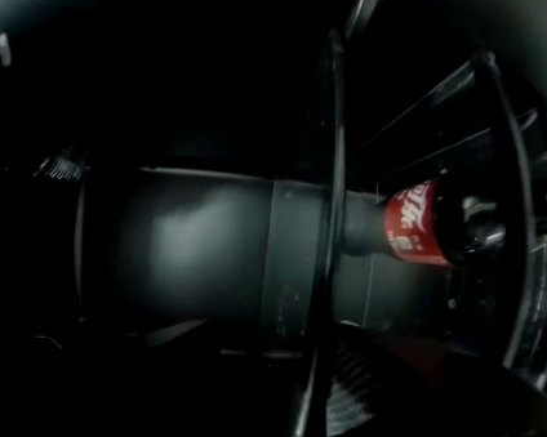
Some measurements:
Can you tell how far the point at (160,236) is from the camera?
From the lens, the point at (160,236) is about 10.7 in away.
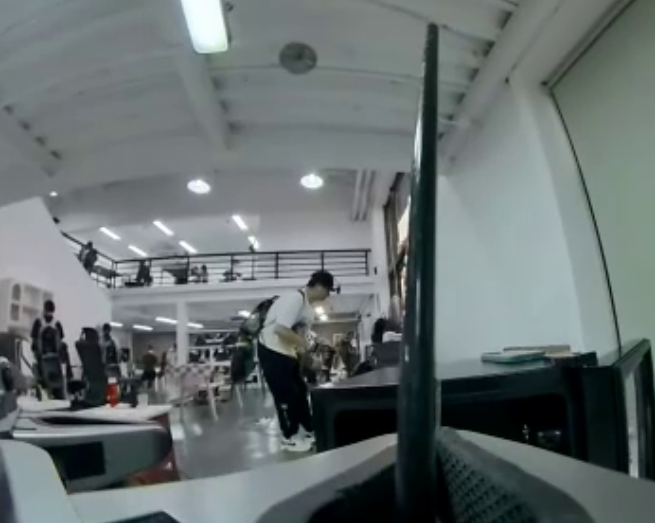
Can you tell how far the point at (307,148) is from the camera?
From the lens, the point at (307,148) is about 106.3 in away.
